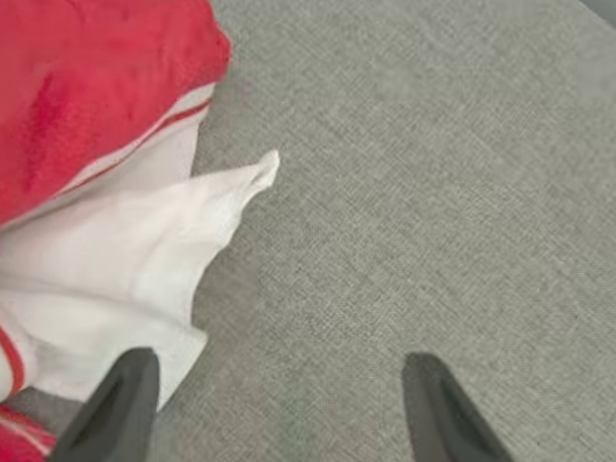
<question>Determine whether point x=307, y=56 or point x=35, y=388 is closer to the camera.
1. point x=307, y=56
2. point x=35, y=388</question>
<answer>2.</answer>
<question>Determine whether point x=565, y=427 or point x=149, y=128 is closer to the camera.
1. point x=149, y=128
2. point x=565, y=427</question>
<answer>1.</answer>
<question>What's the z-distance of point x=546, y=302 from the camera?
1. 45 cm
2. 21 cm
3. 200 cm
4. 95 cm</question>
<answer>2.</answer>
